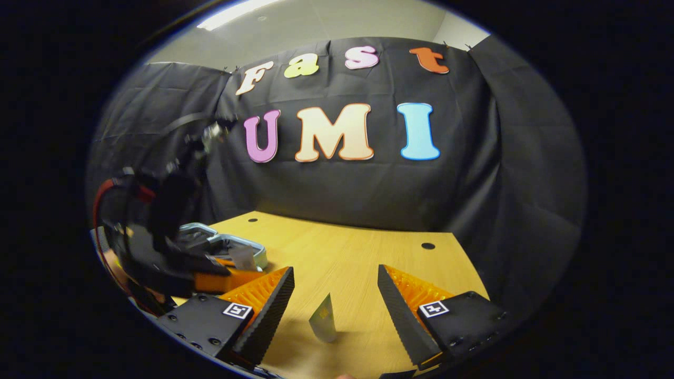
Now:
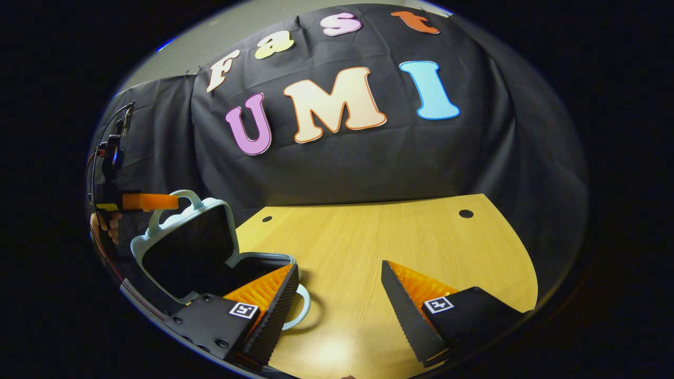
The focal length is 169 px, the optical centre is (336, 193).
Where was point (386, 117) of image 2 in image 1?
[373, 152]
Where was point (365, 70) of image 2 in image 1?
[367, 108]
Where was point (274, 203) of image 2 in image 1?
[263, 209]
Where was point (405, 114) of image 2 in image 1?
[390, 152]
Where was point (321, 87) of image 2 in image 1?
[327, 117]
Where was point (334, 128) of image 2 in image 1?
[328, 154]
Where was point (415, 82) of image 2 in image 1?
[406, 123]
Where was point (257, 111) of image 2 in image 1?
[271, 125]
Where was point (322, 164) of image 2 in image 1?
[311, 183]
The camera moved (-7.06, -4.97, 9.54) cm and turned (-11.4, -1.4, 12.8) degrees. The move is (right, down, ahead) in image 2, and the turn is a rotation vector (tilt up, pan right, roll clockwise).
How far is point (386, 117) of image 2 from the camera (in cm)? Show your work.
Same point in image 1: (373, 152)
Lens distortion: too large to triangulate
Estimated depth: about 55.9 cm
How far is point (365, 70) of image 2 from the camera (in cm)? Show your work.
Same point in image 1: (367, 108)
Lens distortion: too large to triangulate
Estimated depth: about 49.1 cm
